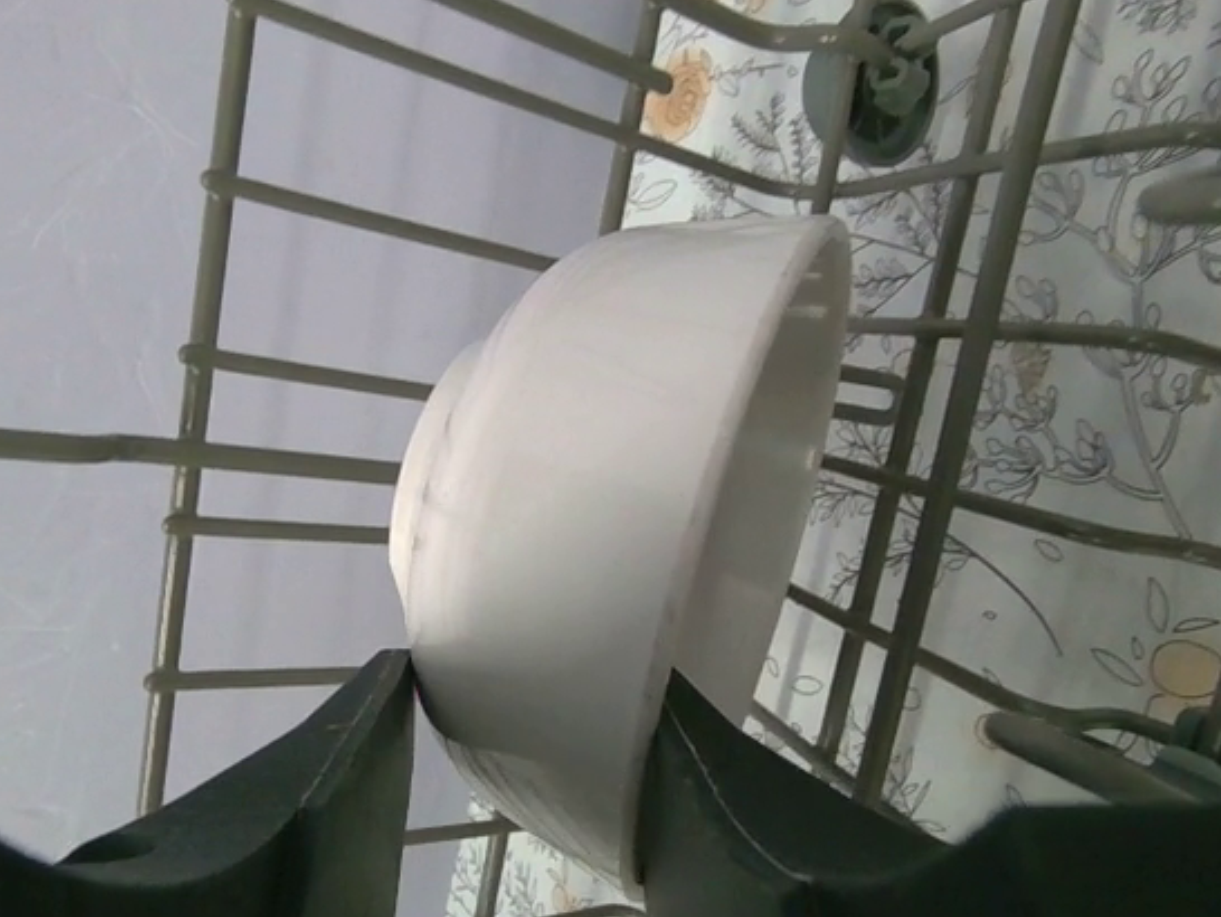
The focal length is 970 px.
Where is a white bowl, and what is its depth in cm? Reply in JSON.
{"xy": [611, 457], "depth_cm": 11.2}
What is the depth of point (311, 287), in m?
0.358
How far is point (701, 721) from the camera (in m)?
0.108
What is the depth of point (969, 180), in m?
0.220
